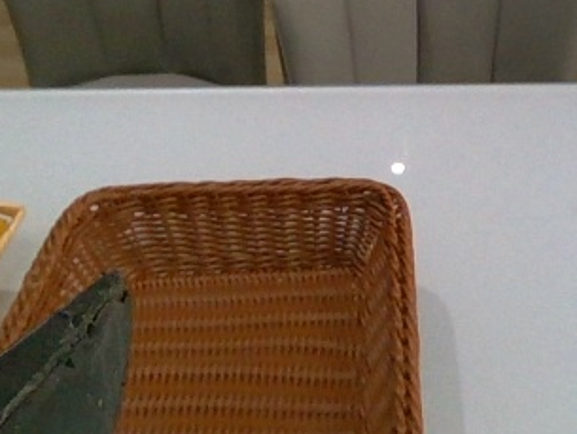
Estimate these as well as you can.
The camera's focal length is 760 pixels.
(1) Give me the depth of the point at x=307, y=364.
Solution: 50.2 centimeters
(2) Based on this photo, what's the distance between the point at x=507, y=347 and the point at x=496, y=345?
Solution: 0.8 centimeters
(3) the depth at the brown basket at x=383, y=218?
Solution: 52.9 centimeters
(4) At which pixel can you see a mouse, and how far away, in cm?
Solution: not found
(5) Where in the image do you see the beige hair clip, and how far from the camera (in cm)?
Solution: beige hair clip not visible
